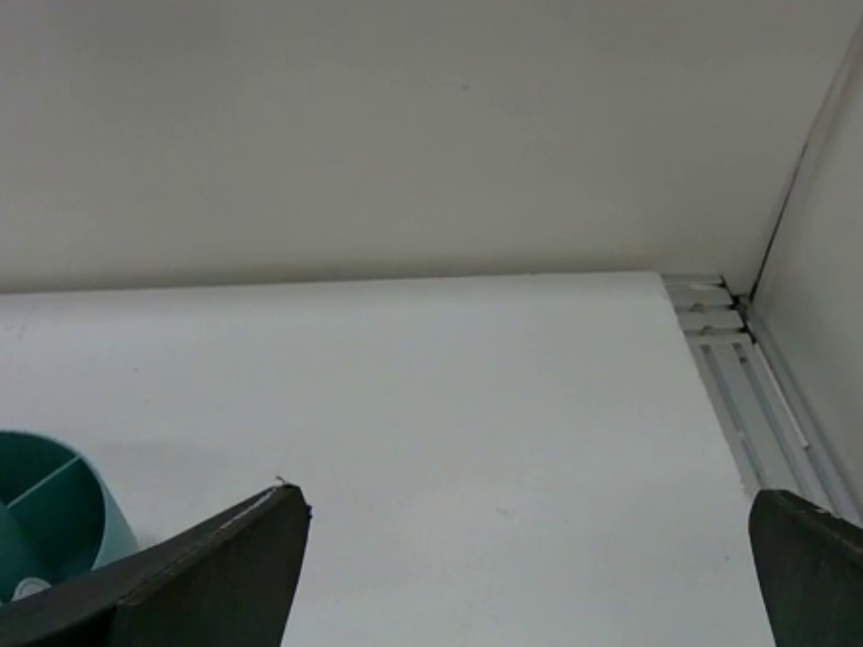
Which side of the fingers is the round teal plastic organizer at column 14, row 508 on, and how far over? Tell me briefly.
From here, 25.3 centimetres left.

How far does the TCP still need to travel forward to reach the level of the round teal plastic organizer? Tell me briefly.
Around 11.8 centimetres to go.

